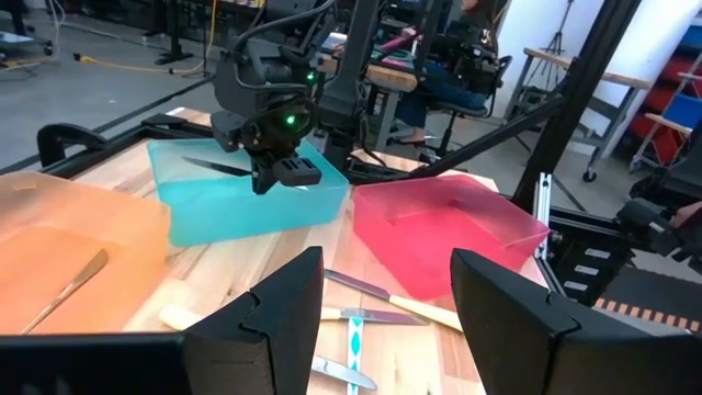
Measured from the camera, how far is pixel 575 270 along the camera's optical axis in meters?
0.71

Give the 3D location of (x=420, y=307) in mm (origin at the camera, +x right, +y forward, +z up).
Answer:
(79, 422, -127)

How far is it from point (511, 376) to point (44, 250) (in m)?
0.49

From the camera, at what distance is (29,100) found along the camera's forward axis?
258.7 centimetres

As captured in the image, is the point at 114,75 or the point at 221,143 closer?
the point at 221,143

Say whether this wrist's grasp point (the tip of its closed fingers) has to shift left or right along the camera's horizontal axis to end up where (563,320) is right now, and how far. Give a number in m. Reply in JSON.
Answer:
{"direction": "right", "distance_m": 0.027}

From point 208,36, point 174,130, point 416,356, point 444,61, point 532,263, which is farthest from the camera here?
point 208,36

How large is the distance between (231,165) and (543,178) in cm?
54.4

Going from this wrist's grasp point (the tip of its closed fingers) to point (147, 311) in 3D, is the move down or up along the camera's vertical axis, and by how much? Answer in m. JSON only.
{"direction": "down", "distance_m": 0.091}

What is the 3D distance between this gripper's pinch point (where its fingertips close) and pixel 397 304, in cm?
33.7

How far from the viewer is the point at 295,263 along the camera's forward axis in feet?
0.30

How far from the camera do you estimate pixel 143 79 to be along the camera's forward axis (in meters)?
3.46

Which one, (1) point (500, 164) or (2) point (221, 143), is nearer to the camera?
(2) point (221, 143)

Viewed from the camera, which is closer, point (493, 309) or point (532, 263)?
point (493, 309)

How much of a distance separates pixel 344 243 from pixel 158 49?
491.2 centimetres

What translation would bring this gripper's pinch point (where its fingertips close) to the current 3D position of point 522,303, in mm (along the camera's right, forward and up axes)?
(23, -40, -1)

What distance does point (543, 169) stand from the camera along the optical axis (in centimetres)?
62.6

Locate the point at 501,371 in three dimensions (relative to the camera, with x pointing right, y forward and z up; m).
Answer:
(0.032, 0.076, -0.037)

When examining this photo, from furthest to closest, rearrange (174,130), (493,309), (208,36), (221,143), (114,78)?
1. (208,36)
2. (114,78)
3. (174,130)
4. (221,143)
5. (493,309)

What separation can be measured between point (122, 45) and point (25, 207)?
16.093 ft

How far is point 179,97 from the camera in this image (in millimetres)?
3248

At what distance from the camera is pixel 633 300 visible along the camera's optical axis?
198.9 centimetres

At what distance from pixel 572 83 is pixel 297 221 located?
476 millimetres

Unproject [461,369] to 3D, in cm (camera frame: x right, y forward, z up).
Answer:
(11.1, 36.7, -17.5)

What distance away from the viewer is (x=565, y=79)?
1.852ft

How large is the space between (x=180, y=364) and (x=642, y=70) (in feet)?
15.83

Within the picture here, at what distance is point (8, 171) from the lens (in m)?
1.84
